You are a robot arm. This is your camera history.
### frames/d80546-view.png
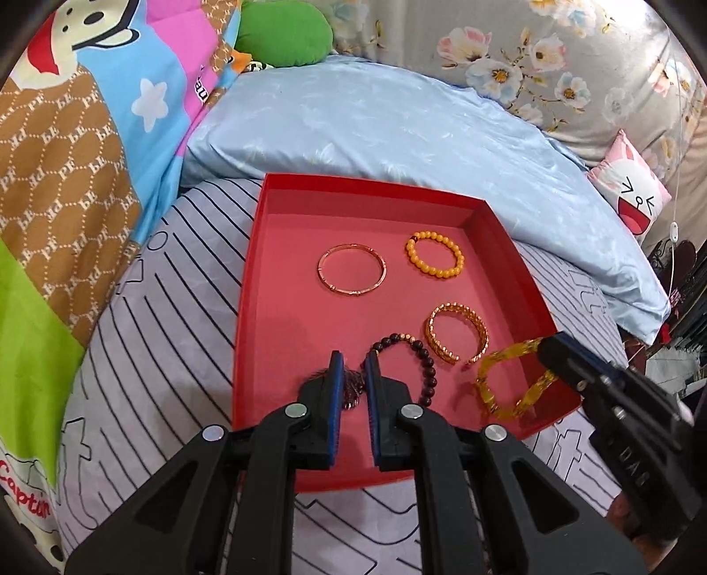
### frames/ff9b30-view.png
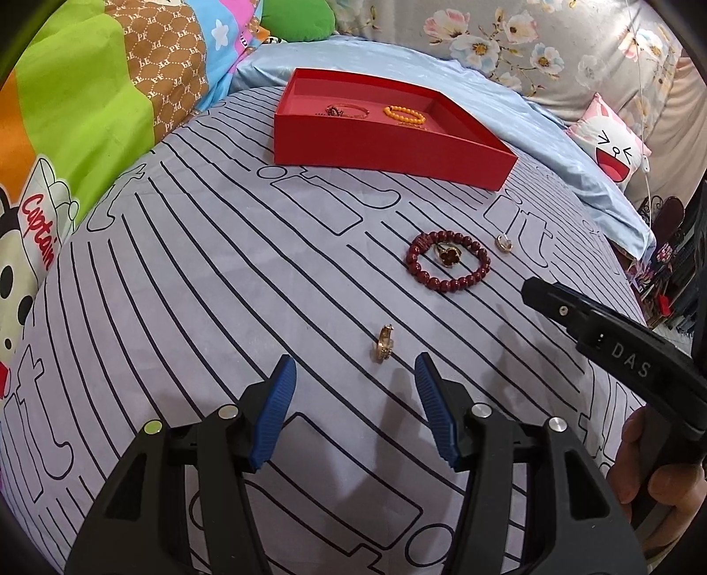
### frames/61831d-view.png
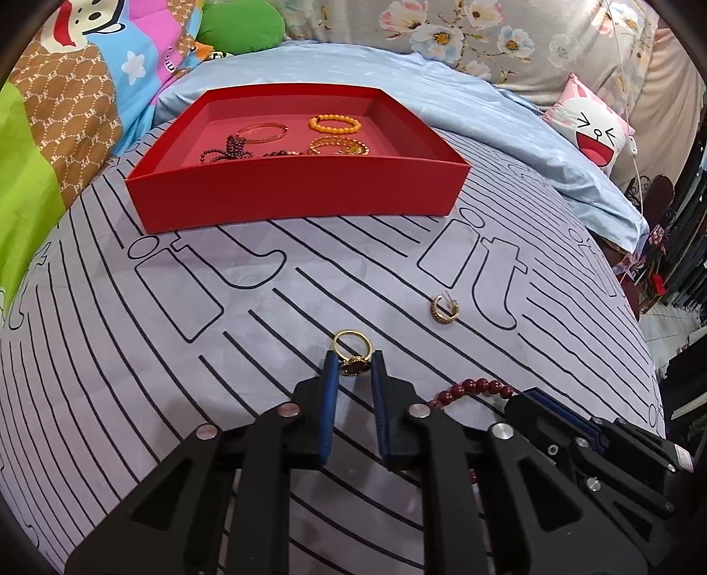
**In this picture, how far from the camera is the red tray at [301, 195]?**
About 16.6 centimetres

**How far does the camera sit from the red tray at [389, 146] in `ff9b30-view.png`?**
About 21.1 centimetres

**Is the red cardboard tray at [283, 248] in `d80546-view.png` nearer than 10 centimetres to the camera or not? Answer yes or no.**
No

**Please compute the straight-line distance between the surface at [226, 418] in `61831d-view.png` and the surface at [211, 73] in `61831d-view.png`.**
About 58.7 centimetres

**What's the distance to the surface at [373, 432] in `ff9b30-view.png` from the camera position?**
About 11.3 centimetres

